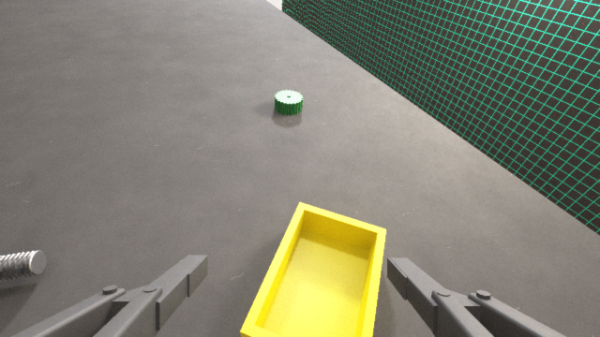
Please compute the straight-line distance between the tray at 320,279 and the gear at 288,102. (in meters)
0.283m
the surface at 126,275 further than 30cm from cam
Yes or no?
No
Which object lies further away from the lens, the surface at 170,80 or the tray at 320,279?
The surface at 170,80
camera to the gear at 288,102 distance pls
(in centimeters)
44.2cm
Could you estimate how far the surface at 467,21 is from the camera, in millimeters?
576mm
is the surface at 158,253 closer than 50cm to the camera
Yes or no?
Yes
